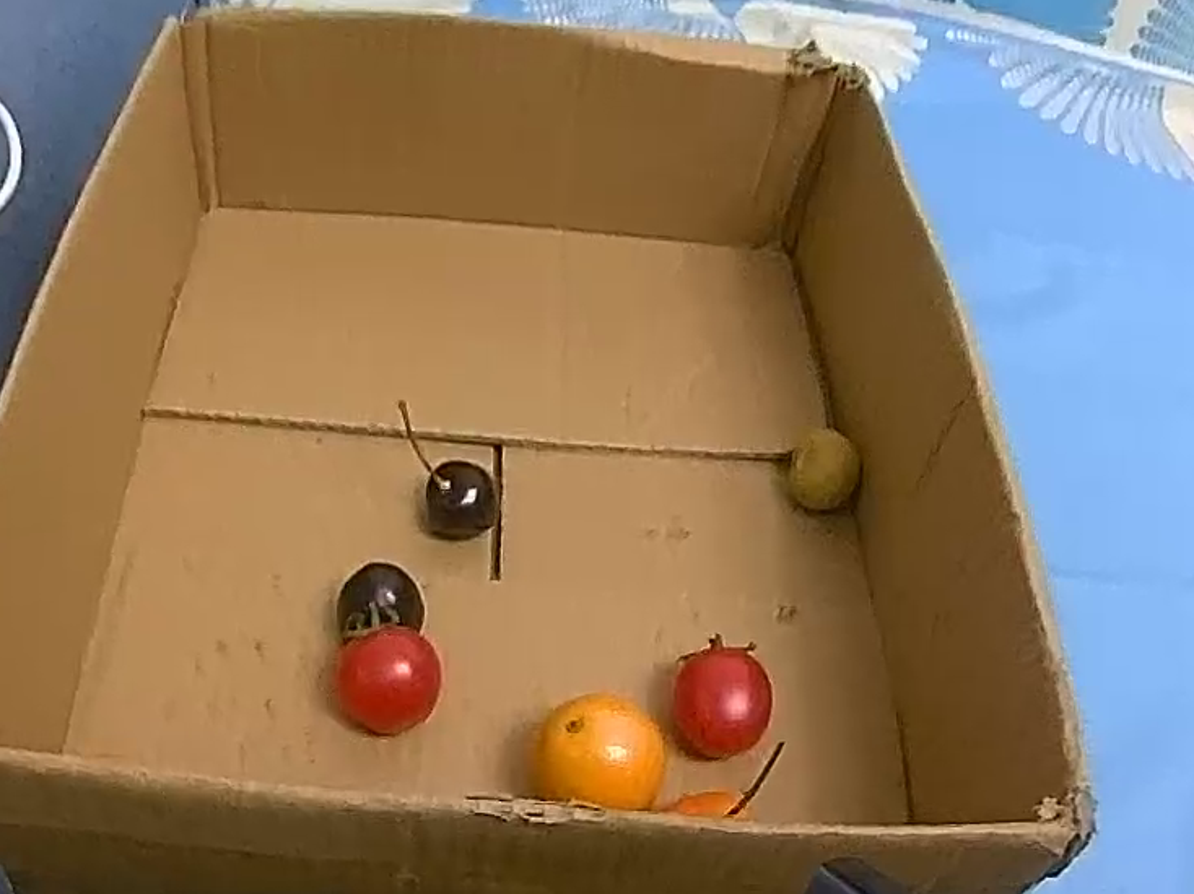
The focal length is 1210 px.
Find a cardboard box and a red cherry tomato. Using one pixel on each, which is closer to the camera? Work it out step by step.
Cardboard box: at (615, 270), depth ~ 50.5 cm
Red cherry tomato: at (381, 673), depth ~ 35.7 cm
Compare the depths: 35.7 < 50.5
Closer: red cherry tomato
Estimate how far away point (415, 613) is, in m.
0.381
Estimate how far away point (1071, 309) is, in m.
0.544
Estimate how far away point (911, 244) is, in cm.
38.4
